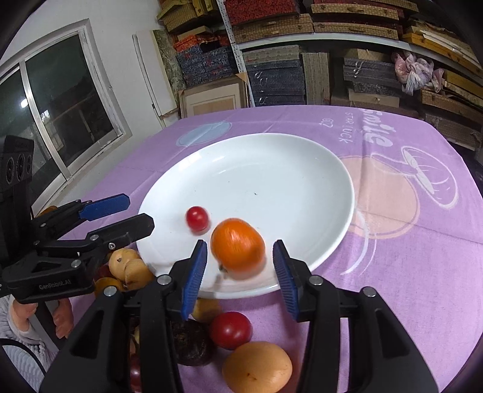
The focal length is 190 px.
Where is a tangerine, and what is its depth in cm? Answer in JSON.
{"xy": [237, 246], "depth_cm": 13.5}
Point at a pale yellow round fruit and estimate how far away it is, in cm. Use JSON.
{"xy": [118, 261], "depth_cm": 17.5}
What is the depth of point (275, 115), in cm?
46.2
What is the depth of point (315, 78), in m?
0.941
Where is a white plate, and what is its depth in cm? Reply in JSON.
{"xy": [282, 183], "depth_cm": 23.4}
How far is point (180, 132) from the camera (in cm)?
56.2
